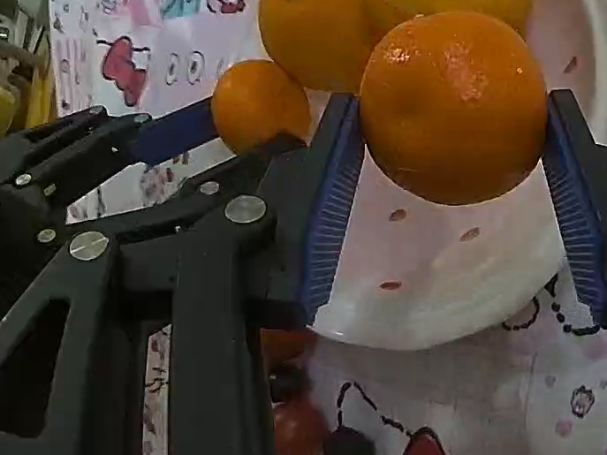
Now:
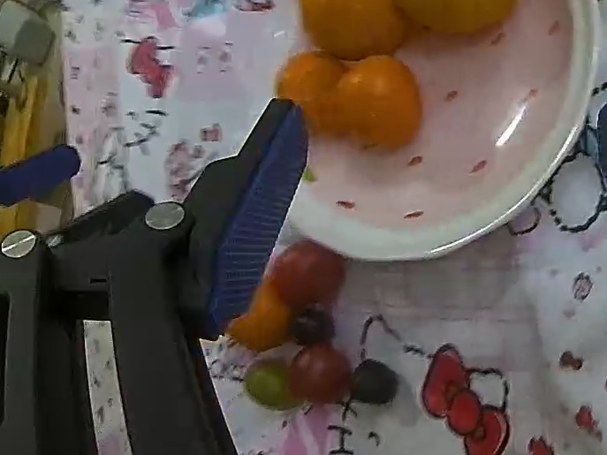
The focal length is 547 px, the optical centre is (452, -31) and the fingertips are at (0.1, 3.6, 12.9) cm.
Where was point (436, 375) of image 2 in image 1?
[414, 454]
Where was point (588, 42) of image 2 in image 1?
out of view
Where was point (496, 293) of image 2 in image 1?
[485, 386]
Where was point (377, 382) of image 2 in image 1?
[353, 448]
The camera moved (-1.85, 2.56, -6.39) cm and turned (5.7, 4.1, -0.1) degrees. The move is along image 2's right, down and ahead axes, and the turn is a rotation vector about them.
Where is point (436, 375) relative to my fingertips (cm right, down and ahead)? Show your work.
Match in image 1: (414, 454)
Lens distortion: too large to triangulate
Estimated depth ~ 19.3 cm
Right of the camera ~ -0.7 cm
Down from the camera ~ 18.0 cm
Offset = (right, down, depth) - fingertips = (-0.7, 18.0, 19.3) - (0.1, 3.6, 12.9) = (-0.8, 14.4, 6.4) cm
Would the fingertips close on that exact spot? no
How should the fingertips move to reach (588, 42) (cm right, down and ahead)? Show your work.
Match in image 1: out of view, so can't triangulate
Estimated depth ~ 21.8 cm
Right of the camera ~ 5.6 cm
Down from the camera ~ 3.0 cm
Offset = (right, down, depth) - fingertips = (5.6, 3.0, 21.8) - (0.1, 3.6, 12.9) = (5.5, -0.6, 8.9) cm
Would the fingertips close on that exact spot? no
